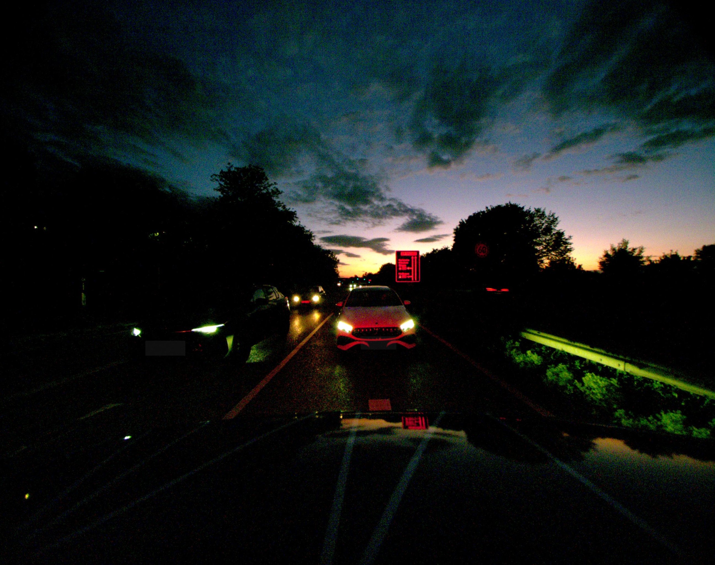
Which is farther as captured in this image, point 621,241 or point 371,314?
point 621,241

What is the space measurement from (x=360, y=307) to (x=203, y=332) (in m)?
4.50

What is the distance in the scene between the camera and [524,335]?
4533 mm

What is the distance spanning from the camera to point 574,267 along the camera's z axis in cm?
6060

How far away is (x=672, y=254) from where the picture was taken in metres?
49.5

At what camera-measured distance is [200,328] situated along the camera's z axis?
450 cm

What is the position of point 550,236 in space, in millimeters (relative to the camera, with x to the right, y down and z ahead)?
(21982, -5580, 28769)

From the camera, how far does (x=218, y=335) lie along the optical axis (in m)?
4.46

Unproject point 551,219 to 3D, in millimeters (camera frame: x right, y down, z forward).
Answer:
(22043, -7509, 28803)

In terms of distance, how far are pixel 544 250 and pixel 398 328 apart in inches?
1145

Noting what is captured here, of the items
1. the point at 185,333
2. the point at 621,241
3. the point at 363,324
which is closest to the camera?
the point at 185,333

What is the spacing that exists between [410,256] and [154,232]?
43.1 meters

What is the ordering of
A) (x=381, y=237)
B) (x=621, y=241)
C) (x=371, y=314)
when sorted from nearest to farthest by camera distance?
1. (x=371, y=314)
2. (x=381, y=237)
3. (x=621, y=241)

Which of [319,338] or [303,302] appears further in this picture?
[303,302]

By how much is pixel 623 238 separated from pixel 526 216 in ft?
36.4

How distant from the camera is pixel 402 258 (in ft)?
85.9

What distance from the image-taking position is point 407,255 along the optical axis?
85.9 feet

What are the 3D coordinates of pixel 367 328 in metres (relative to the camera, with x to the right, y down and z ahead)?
(0.17, 0.89, 5.16)

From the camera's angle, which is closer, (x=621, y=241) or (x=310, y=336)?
(x=310, y=336)

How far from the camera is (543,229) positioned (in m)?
27.6

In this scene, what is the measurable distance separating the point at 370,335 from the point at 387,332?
1.15 ft

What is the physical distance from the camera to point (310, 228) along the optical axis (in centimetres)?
6194

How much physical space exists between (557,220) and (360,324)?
113 feet
